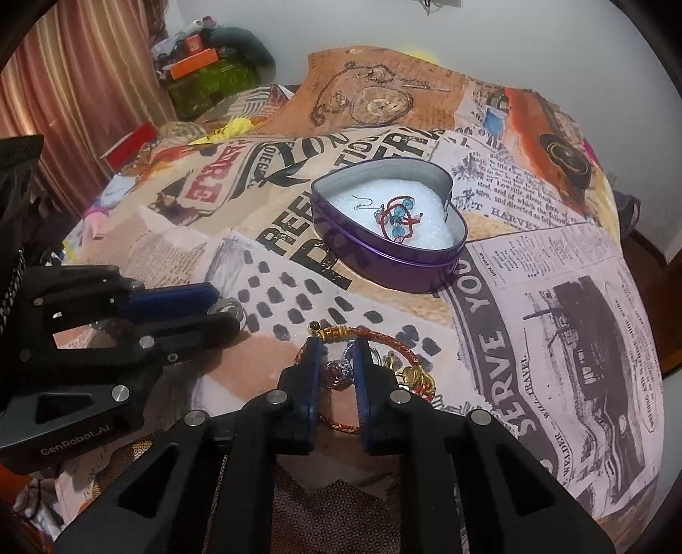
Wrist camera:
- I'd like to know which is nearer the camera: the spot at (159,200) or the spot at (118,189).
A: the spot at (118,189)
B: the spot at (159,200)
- B
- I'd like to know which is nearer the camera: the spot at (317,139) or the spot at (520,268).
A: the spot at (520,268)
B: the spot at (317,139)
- A
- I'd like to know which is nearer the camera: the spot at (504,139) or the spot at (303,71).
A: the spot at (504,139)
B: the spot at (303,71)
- A
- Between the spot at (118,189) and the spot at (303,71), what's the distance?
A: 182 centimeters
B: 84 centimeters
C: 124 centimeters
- C
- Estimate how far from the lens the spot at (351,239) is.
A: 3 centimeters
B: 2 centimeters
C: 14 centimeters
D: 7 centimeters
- C
